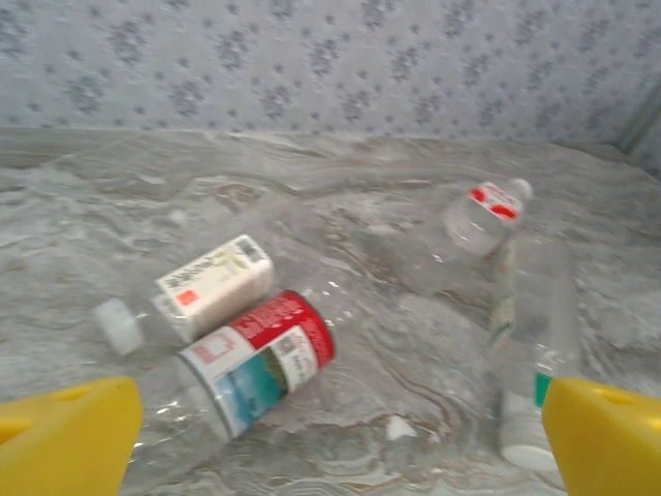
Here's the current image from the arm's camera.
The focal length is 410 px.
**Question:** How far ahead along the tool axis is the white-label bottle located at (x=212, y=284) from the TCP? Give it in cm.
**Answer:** 19.2 centimeters along the approach axis.

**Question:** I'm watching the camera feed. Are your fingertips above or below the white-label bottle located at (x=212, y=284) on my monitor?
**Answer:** The fingertips appear below the white-label bottle located at (x=212, y=284) in the picture.

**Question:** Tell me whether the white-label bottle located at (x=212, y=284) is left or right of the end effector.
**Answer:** Left for the white-label bottle located at (x=212, y=284).

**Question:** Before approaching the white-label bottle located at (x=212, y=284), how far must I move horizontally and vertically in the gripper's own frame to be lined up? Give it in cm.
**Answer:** The alignment correction needed for the white-label bottle located at (x=212, y=284) in the end effector's frame is 9.6 centimeters to the left and 8.3 centimeters down.

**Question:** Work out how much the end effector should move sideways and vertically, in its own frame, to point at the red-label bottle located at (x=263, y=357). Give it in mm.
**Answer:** In the gripper's frame, pointing the fingers straight at the red-label bottle located at (x=263, y=357) calls for a shift of 48 millimeters to the left and 101 millimeters down.

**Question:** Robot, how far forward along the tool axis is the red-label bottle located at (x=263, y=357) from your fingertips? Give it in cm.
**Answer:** About 13.3 centimeters along the axis.

